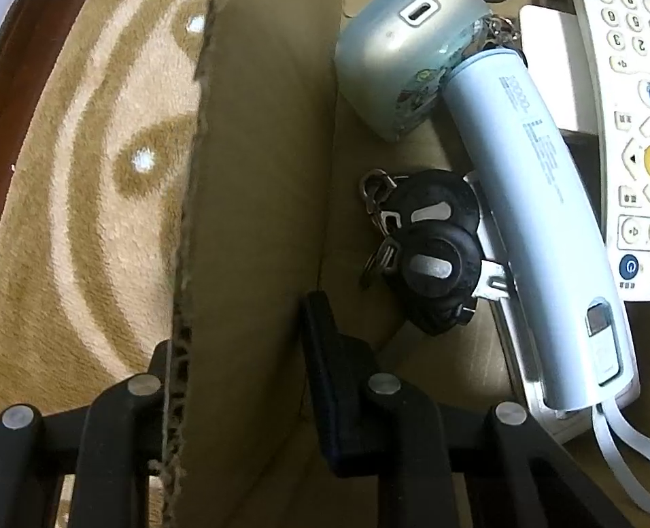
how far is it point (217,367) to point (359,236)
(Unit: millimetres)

roughly 92 mm

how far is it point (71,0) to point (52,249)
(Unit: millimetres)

roughly 984 mm

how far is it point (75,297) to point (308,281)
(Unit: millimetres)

roughly 130 mm

